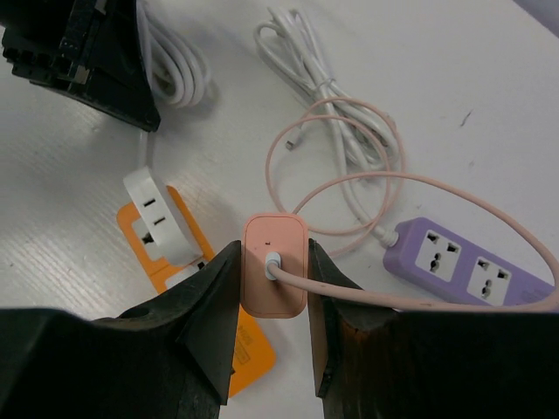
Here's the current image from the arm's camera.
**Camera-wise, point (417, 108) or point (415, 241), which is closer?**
Point (415, 241) is the nearer one.

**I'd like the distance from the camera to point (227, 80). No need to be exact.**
Maybe 32 centimeters.

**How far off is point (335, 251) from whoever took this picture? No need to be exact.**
30 centimeters.

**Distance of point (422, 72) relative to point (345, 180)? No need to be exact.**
Close to 17 centimeters.

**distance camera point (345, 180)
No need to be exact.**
Around 28 centimeters.

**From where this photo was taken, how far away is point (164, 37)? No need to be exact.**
Looks like 28 centimeters.

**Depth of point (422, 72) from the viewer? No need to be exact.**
Somewhere near 35 centimeters.

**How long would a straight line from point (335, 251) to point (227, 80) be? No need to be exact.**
About 19 centimeters, straight-line.

